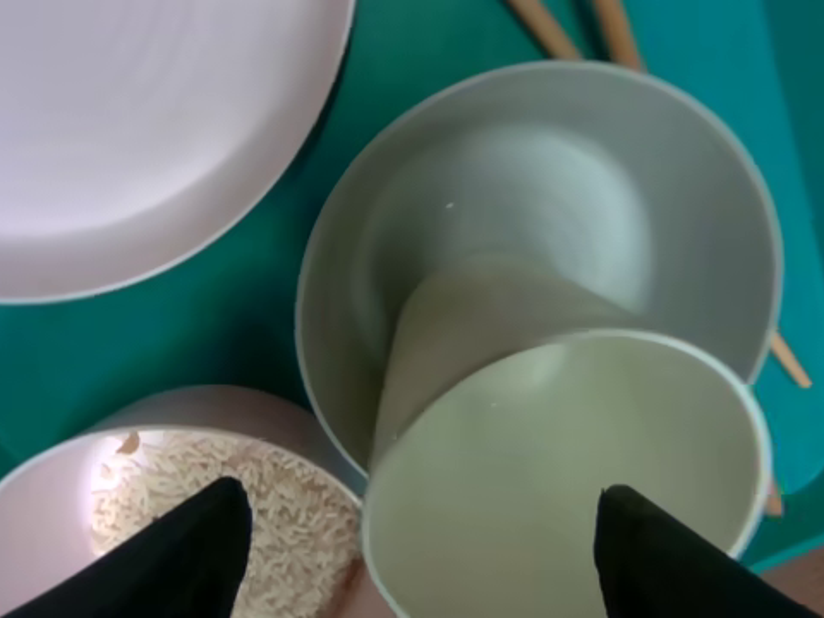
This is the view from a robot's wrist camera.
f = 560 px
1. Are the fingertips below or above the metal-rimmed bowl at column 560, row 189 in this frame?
below
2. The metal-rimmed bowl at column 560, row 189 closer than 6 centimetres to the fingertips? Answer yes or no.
no
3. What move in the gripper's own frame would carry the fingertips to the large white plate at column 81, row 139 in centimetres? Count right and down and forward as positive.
(-9.5, -4.7, 8.7)
